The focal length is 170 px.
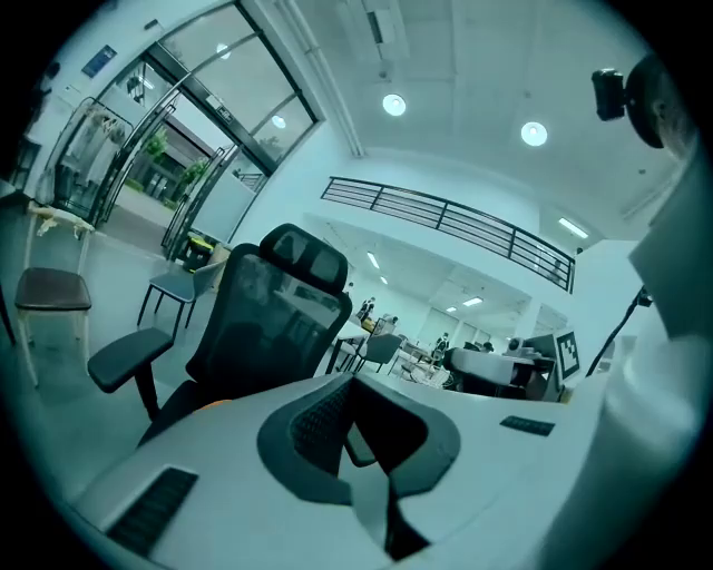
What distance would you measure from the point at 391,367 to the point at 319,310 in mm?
2676

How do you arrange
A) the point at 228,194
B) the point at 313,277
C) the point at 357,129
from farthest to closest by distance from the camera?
the point at 357,129, the point at 228,194, the point at 313,277

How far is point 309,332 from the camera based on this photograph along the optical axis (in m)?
0.638

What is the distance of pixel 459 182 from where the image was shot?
3.170 m

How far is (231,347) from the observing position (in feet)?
1.608

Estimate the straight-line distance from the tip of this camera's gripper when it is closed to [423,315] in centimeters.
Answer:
651.3

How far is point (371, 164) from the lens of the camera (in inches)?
158.91

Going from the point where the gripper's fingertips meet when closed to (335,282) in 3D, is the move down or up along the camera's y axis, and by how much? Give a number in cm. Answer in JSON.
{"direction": "up", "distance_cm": 6.5}

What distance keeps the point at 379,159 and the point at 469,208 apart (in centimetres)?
276.4

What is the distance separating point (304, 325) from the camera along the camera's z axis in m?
0.633

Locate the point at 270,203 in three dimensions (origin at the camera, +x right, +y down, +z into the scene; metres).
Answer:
(-1.811, -1.751, 3.168)

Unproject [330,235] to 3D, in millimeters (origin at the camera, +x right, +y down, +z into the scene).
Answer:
(-805, -1611, 5301)

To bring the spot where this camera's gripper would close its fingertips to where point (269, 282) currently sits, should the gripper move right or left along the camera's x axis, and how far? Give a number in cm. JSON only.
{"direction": "left", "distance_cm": 32.7}

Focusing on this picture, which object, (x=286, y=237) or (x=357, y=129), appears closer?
(x=286, y=237)

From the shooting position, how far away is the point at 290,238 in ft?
1.989

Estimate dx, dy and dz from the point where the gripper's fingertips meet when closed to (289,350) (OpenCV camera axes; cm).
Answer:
(-25.8, 19.4, 48.1)

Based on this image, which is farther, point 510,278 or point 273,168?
point 273,168

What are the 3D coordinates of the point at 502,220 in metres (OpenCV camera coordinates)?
(2.994, -1.303, 2.649)

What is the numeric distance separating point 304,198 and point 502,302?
5748mm

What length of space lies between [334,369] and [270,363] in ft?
5.981

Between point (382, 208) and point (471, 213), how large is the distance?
191.7 centimetres

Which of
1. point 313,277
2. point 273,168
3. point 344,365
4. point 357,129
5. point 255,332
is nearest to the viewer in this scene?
point 255,332

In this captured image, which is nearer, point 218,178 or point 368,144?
point 218,178

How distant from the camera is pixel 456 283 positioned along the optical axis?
4.220 meters

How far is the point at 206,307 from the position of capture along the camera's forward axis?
175.2cm

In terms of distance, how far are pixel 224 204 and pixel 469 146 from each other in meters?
5.322

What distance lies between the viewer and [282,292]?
0.607m
